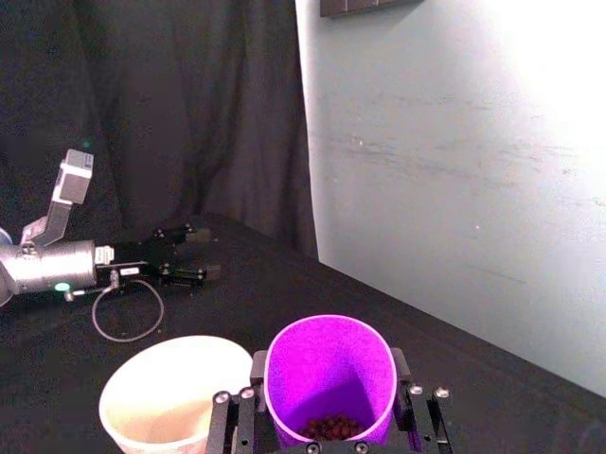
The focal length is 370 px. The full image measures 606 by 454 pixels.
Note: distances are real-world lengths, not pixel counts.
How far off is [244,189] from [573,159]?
753 mm

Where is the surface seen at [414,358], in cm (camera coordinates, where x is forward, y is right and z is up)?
(45.9, 13.8, -16.3)

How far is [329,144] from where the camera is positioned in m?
1.018

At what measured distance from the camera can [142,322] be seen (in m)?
0.543

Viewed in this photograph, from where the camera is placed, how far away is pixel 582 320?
0.662 meters

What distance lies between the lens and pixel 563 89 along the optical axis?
59.0 centimetres

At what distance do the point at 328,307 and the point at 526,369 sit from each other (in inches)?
10.45

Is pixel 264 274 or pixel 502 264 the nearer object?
pixel 264 274

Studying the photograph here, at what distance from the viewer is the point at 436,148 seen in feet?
2.566

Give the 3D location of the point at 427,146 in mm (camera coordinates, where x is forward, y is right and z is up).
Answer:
(795, 267, 174)

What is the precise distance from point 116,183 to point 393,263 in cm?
69.7

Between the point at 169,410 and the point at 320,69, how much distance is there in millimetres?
867

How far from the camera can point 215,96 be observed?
92.5 centimetres

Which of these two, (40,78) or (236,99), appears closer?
(40,78)

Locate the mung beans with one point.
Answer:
(330, 428)

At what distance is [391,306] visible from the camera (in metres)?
0.561

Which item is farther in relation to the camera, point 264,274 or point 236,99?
point 236,99

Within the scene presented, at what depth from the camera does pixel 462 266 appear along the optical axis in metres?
0.809
